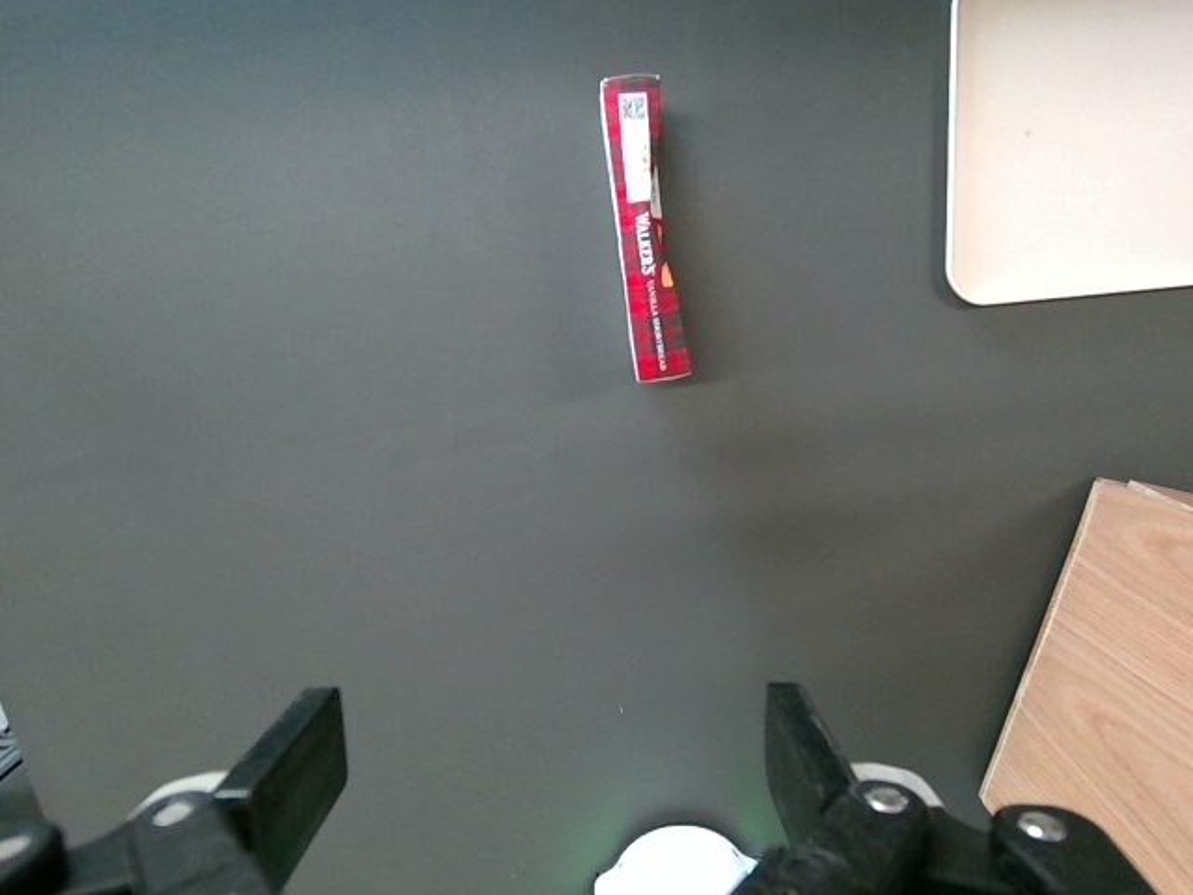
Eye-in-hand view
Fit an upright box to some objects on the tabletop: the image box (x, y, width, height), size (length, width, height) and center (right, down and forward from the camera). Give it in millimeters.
red plaid box: [600, 75, 92, 307]; [221, 45, 108]; [39, -160, 568] mm

